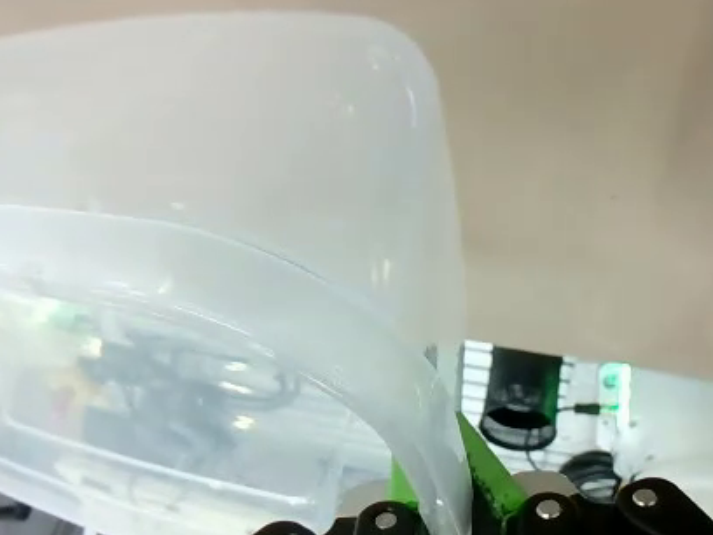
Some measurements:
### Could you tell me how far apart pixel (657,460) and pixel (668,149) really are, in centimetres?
About 30.8 cm

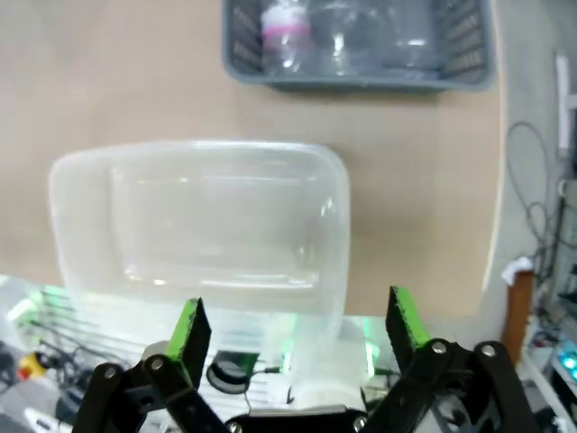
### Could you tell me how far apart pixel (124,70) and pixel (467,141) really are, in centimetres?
About 43.3 cm

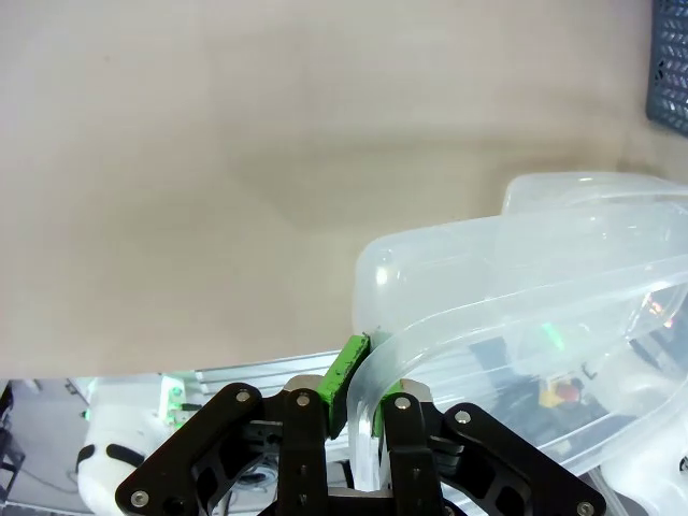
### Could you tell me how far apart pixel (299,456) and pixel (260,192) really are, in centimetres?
About 27.3 cm

